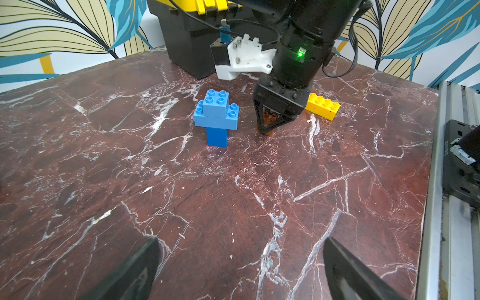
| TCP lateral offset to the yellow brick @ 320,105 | right by 6 inches |
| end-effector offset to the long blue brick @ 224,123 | left by 1 inch; up by 0 inches; forward by 7 inches |
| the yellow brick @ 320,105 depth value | 13 inches |
